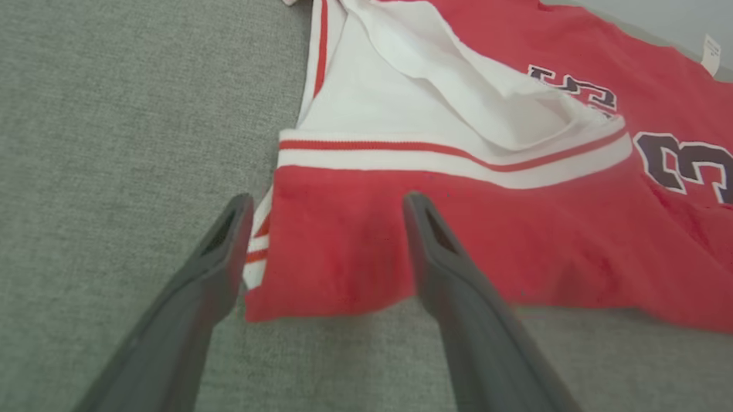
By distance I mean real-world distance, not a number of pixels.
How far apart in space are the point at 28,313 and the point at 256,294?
0.062 metres

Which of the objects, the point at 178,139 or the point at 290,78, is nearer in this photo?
the point at 178,139

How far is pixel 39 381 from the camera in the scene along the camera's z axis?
0.086 metres

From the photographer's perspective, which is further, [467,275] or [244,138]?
[244,138]

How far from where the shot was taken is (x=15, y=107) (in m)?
0.109

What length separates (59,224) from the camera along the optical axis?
10.1 centimetres

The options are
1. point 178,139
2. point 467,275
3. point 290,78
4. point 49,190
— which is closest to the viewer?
point 467,275

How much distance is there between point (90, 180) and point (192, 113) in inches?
1.67

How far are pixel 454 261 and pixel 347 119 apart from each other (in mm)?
83

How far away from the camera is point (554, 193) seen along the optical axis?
166 mm

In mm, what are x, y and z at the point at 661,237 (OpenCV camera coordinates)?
(130, 14, 176)

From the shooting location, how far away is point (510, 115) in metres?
0.172

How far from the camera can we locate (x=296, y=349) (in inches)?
4.51

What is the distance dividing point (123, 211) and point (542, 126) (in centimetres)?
17.1

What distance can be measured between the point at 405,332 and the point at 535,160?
9.6 centimetres

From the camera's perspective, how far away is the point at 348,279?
12.5 centimetres

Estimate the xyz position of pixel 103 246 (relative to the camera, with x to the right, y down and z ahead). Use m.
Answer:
(-0.079, 0.012, 0.103)

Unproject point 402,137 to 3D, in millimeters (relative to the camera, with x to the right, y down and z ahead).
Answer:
(14, -27, 150)

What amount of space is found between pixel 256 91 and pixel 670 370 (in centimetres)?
21.0

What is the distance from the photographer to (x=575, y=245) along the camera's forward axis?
0.153 meters

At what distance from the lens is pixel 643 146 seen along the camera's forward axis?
0.763 feet

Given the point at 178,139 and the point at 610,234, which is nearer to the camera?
the point at 178,139

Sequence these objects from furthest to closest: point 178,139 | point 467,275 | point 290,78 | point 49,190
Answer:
point 290,78 > point 178,139 > point 49,190 > point 467,275
